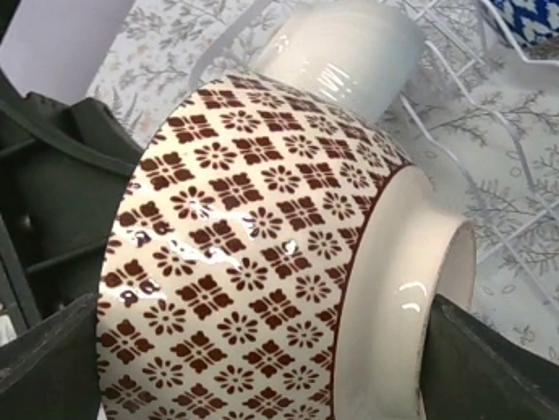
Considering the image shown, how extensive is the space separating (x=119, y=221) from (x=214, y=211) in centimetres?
2.0

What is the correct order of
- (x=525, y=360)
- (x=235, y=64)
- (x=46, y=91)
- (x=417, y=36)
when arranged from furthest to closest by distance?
(x=46, y=91) > (x=235, y=64) > (x=417, y=36) > (x=525, y=360)

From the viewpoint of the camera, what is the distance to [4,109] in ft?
0.648

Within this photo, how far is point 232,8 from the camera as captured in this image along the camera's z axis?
600 millimetres

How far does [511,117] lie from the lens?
0.405 meters

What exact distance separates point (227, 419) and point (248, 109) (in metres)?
0.068

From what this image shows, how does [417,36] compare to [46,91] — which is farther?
[46,91]

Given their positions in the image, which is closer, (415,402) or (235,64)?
(415,402)

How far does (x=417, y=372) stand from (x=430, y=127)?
32.3 centimetres

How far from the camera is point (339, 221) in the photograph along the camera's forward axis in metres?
0.131

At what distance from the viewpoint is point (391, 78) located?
0.339 metres

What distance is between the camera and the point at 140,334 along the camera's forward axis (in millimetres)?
127

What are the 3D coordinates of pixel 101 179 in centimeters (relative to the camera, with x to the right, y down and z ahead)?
(-5.7, -1.0, 20.4)

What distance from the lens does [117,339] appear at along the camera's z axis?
5.08 inches

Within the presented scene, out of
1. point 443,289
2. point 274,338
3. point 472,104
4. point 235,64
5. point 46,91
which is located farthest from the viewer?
point 46,91

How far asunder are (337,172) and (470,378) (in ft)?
0.167

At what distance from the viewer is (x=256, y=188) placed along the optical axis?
5.13 inches

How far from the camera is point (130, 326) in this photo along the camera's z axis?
12.7 cm

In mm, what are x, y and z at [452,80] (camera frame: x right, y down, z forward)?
(118, -88, 438)

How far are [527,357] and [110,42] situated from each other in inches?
28.45

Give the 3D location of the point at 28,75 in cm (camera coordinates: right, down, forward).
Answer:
(-27.5, -14.7, 69.3)

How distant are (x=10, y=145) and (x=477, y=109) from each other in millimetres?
308

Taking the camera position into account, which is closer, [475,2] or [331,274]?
[331,274]
